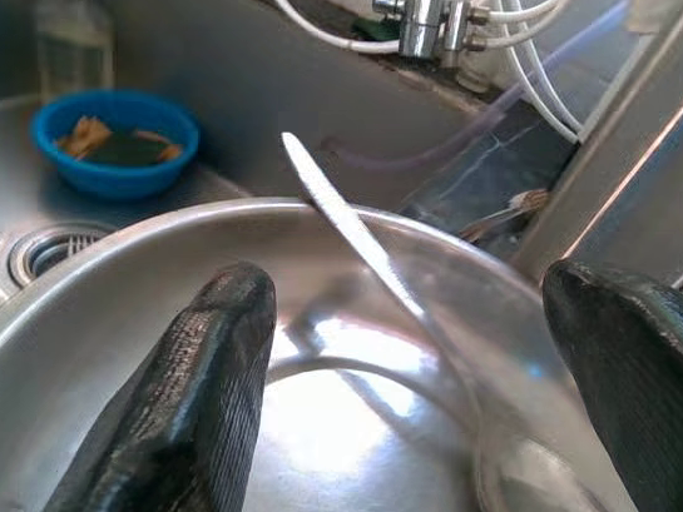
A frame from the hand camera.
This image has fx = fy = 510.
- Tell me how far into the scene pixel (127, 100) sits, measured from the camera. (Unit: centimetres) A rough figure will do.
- 62 centimetres
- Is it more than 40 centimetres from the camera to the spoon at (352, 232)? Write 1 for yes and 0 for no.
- 0
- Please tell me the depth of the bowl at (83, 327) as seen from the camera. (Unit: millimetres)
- 135 millimetres
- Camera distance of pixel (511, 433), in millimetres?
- 168 millimetres
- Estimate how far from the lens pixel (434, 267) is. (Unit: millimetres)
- 193 millimetres
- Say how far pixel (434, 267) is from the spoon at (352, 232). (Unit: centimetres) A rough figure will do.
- 4 centimetres
